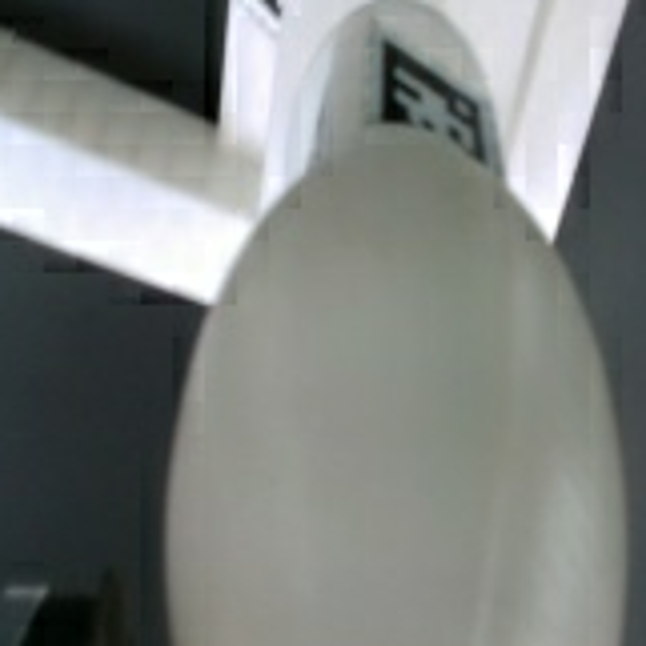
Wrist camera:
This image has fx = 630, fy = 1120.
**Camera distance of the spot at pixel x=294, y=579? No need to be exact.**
7 centimeters

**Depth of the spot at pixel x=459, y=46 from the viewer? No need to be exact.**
13 centimeters

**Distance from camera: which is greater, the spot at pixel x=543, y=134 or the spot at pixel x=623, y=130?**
the spot at pixel x=623, y=130

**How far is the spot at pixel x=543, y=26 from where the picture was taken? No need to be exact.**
17 centimeters

